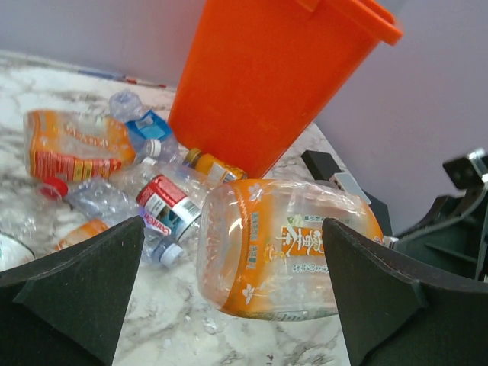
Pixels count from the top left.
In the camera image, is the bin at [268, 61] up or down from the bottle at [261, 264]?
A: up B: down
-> A: up
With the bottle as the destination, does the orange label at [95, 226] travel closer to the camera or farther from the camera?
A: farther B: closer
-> B: closer
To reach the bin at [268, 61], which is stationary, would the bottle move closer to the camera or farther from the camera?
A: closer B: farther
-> B: farther
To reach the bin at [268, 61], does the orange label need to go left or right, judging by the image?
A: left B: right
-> B: right
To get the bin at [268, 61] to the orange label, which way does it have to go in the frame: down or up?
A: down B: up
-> A: down
